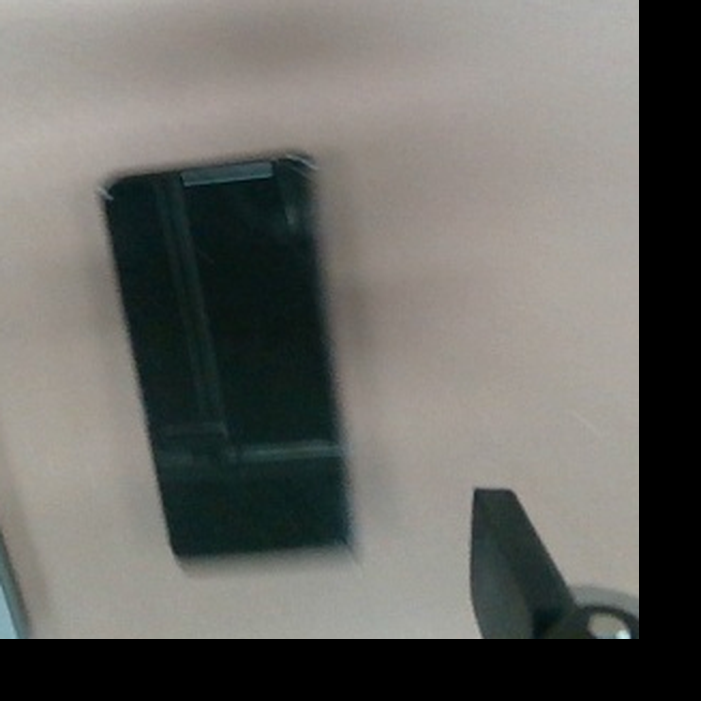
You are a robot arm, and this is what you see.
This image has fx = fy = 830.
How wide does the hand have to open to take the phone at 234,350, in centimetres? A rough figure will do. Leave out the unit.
7
